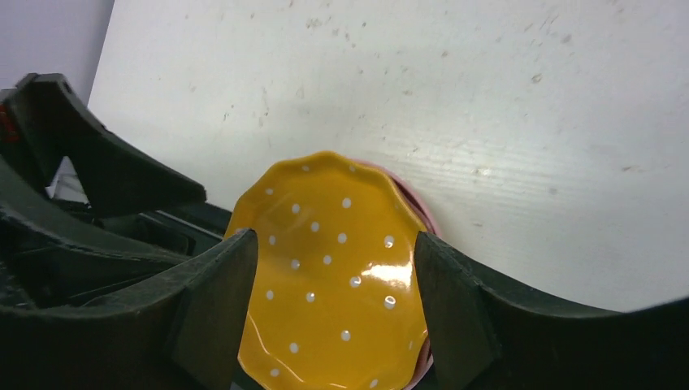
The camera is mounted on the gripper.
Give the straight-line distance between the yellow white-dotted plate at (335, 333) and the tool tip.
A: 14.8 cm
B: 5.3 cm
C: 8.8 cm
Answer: A
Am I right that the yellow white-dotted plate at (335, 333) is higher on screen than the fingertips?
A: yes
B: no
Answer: B
